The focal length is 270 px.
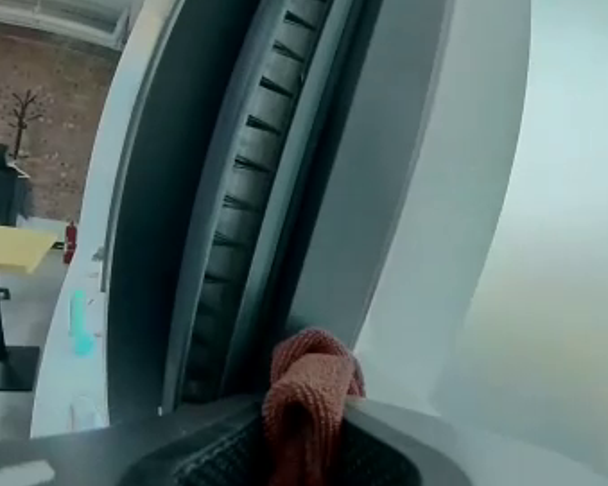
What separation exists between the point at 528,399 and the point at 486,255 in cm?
5.9

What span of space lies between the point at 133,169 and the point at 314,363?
0.344ft

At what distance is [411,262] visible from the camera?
0.406 feet

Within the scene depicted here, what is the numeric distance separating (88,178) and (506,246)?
2702 millimetres

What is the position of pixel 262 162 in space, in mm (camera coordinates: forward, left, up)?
(95, 15, 29)

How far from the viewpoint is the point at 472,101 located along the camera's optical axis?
0.357 feet

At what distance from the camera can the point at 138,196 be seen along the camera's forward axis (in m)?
0.10

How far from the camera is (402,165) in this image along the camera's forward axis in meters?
0.12

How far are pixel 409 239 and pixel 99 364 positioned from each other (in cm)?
130.1

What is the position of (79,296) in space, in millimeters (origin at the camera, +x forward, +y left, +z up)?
(1080, 1087, -242)

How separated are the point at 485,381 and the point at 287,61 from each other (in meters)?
0.14

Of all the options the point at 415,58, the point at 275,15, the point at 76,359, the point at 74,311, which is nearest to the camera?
the point at 275,15

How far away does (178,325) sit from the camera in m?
0.11

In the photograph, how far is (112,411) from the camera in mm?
116

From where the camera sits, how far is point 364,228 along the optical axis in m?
0.12

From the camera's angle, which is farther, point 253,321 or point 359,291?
point 359,291

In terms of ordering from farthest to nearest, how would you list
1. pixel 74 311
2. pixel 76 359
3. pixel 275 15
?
1. pixel 74 311
2. pixel 76 359
3. pixel 275 15

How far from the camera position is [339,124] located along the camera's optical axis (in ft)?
0.32

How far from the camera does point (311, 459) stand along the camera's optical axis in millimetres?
70

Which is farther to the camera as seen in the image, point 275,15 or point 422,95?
point 422,95

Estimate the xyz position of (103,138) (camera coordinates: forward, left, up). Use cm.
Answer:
(192.7, 167.7, 90.0)

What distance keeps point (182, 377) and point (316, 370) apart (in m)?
0.06

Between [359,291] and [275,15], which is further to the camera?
[359,291]
